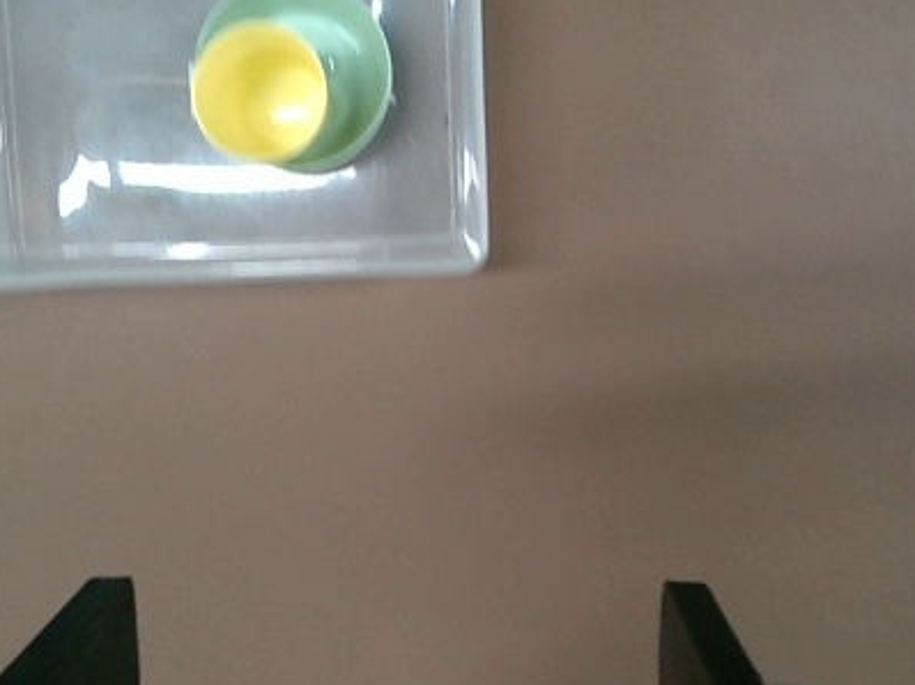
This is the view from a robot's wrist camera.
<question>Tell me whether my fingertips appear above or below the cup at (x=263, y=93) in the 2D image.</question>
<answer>below</answer>
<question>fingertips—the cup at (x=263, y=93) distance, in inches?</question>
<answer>15.6</answer>
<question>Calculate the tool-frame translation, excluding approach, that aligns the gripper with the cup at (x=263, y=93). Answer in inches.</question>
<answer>3.9 left and 5.9 up</answer>
